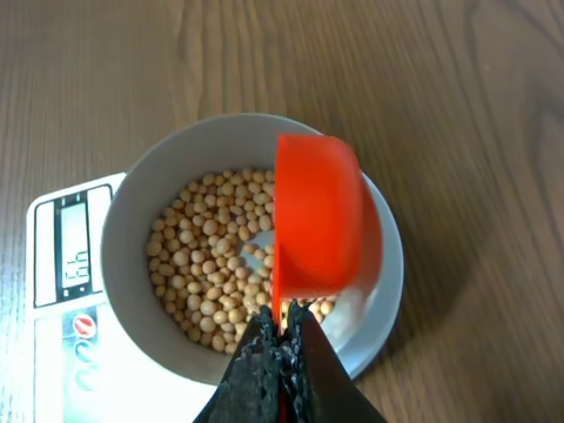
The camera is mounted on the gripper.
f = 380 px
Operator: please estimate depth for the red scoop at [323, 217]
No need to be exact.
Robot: 0.12 m
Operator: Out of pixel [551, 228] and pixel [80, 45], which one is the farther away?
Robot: pixel [80, 45]
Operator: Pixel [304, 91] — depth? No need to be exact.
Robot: 0.28 m
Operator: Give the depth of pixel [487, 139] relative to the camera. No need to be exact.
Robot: 0.27 m
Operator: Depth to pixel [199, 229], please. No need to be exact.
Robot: 0.20 m
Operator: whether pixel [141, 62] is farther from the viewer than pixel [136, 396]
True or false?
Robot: true
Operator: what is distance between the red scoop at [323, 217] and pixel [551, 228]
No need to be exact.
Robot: 0.20 m
